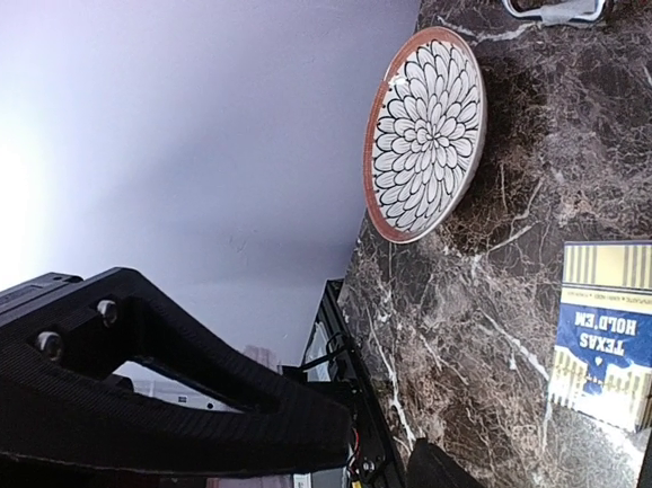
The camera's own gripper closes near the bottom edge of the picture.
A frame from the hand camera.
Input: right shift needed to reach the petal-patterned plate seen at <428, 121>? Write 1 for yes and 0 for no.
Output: 1
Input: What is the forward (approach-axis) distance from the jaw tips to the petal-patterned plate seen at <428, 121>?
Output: 307 mm
